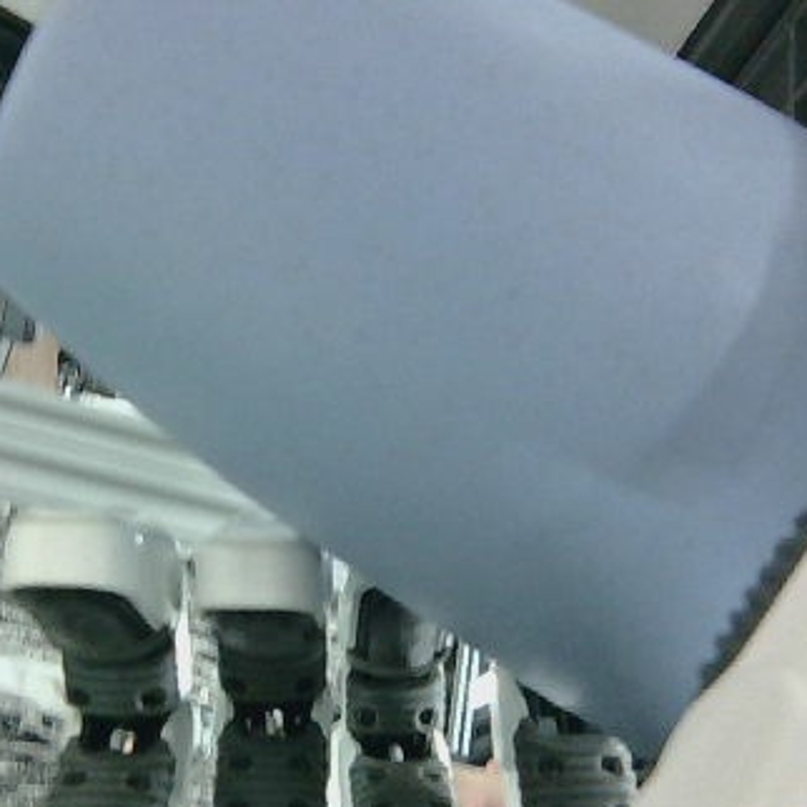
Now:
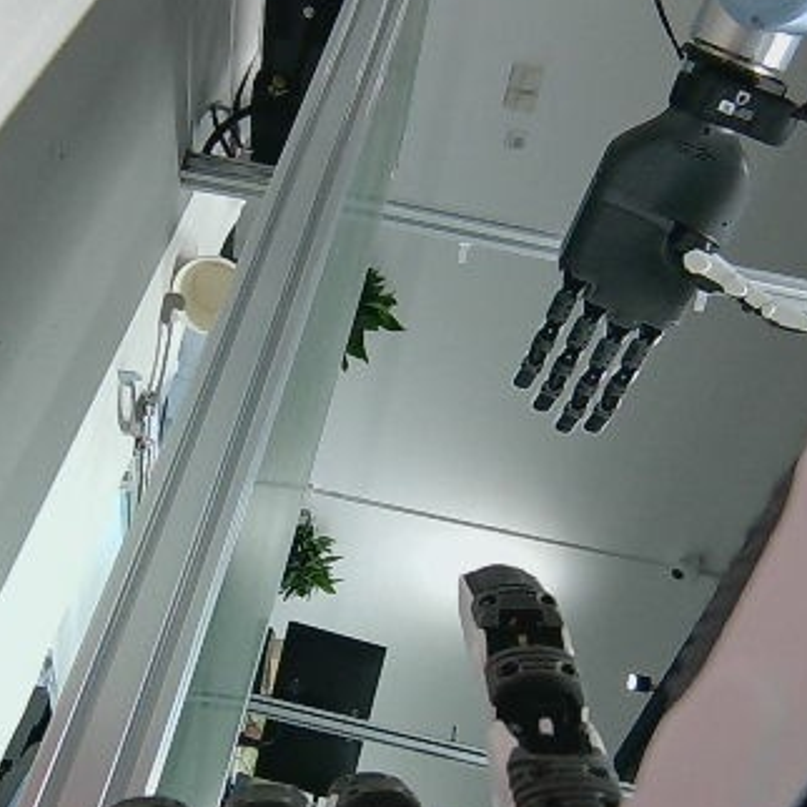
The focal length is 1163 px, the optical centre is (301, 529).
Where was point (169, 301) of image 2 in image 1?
out of view
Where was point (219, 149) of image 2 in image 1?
out of view
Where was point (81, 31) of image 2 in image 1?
out of view
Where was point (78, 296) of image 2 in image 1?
out of view
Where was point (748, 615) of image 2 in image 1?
on the gripper
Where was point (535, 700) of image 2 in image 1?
moved
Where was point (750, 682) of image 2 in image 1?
on the gripper
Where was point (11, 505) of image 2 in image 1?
out of view
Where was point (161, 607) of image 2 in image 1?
out of view
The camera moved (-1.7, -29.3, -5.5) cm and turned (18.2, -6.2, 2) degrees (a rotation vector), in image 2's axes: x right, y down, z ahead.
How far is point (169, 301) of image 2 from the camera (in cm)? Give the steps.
In image 1: out of view, so can't triangulate
Depth ≈ 113.0 cm
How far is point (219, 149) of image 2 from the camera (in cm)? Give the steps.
In image 1: out of view, so can't triangulate
Depth ≈ 116.3 cm
